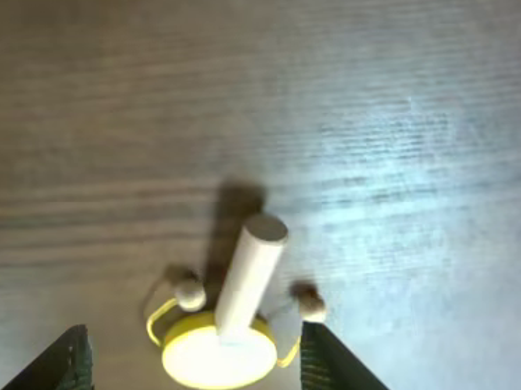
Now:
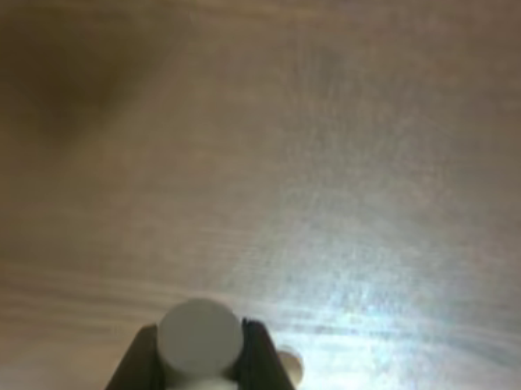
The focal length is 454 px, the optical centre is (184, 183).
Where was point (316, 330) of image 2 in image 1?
[377, 200]
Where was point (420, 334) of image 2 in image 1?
out of view
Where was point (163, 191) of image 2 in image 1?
[70, 23]
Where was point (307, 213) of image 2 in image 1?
[342, 6]
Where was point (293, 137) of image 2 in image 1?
out of view
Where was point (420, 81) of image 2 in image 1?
out of view
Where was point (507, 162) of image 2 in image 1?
out of view
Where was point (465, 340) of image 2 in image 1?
out of view
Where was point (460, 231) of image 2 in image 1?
out of view
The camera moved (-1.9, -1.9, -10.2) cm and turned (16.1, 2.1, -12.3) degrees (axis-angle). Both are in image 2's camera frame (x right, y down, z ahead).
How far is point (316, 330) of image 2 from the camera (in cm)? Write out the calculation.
Same point in image 1: (377, 200)
Lens distortion: small
Without the rotation = (377, 200) rotated by (-16.1, -2.1, 12.3) degrees = (347, 373)
Parallax in y = 373 − 330 = 43 px
Pixels from centre = 373 − 183 = 190 px
Depth = (focal length × move down − pixels from centre × move ahead) / parallax = (454 × (-1.9) − 190 × (-10.2)) / 43 = (-862.6 − (-1938)) / 43 = 1075.4 / 43 = 25.0 cm
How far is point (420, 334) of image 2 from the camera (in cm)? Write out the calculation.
Same point in image 1: out of view, so can't triangulate
Depth ≈ 25.9 cm
